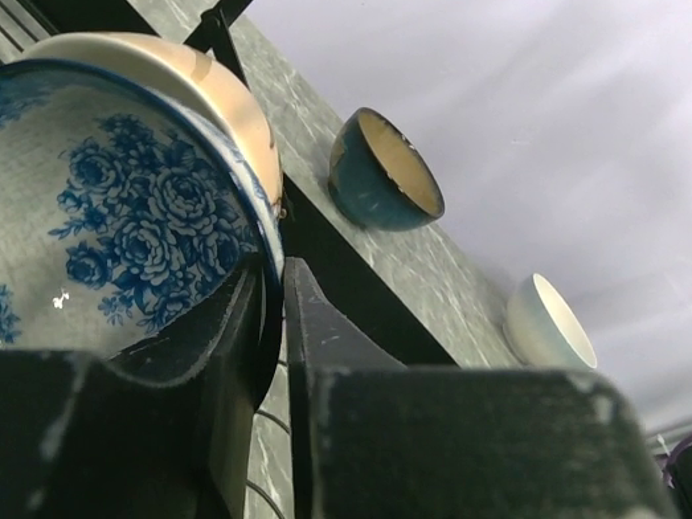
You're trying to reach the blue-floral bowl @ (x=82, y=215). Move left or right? Left, as far as I can tell.
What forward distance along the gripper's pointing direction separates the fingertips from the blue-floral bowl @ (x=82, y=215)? Still 0.025 metres.
